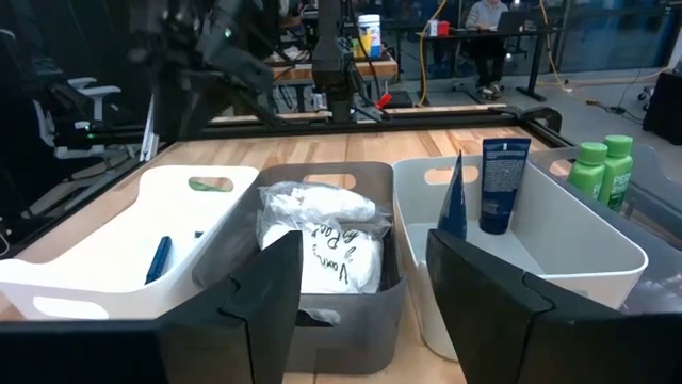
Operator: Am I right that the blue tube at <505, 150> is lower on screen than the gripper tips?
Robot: No.
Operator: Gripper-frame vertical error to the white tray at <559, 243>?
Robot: Down: 9.2 cm.
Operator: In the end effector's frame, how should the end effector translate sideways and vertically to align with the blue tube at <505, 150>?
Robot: Right: 15.2 cm, down: 2.7 cm.
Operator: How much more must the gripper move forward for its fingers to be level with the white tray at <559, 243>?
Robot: About 16.6 cm.
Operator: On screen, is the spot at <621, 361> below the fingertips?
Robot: Yes.
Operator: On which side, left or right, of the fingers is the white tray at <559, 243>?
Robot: Right.
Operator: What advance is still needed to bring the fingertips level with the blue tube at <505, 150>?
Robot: About 23.5 cm.
